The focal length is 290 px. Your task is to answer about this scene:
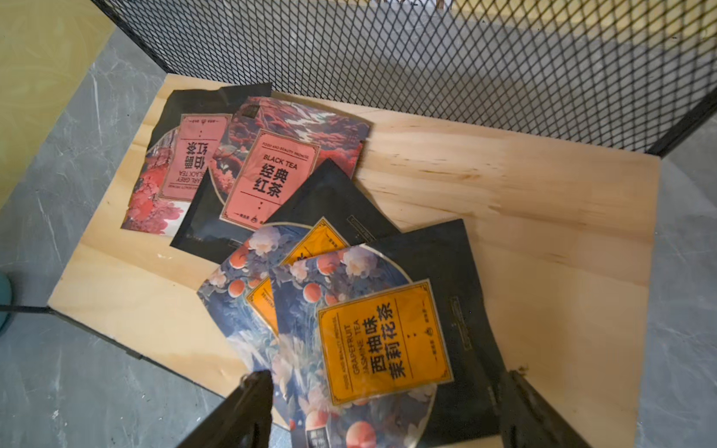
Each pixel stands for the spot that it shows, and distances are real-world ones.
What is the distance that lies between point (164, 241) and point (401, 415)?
0.146 m

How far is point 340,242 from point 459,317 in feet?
0.196

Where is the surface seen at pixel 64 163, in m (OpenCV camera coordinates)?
(-0.438, -0.085, 0.470)

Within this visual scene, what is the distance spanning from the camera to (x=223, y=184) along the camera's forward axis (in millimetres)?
164

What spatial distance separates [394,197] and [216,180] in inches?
3.91

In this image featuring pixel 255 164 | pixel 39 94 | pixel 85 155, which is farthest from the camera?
pixel 39 94

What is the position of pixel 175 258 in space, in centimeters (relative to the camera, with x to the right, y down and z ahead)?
(-9.6, 1.7, 16.2)

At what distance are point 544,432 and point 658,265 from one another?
0.937ft

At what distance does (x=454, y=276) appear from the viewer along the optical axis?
120 millimetres

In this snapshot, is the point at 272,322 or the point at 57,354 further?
the point at 57,354

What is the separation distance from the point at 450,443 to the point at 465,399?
0.050ft

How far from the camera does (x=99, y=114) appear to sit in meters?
0.478

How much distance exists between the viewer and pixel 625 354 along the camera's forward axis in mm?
101

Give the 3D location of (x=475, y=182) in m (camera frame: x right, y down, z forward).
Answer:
(0.055, -0.018, 0.132)

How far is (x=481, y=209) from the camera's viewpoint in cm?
12.8

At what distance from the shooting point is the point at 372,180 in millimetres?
145

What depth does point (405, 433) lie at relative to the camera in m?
0.112

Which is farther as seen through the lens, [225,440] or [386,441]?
[386,441]

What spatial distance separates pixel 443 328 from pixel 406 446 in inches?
1.72

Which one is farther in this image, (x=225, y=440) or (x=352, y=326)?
(x=352, y=326)

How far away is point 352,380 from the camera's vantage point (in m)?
0.120

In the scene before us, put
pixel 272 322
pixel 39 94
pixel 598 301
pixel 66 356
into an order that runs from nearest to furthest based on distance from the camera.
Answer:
pixel 598 301 → pixel 272 322 → pixel 66 356 → pixel 39 94

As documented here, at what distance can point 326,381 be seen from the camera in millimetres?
123
